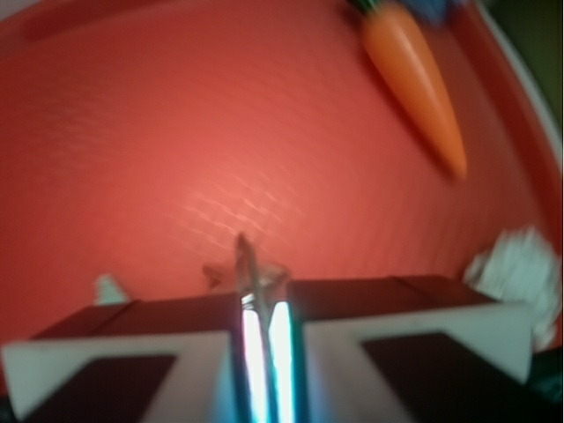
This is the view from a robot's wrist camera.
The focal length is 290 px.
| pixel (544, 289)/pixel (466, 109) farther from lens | Pixel (466, 109). |
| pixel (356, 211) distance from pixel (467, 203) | 2.6 inches. |
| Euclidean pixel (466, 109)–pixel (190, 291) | 7.6 inches. |
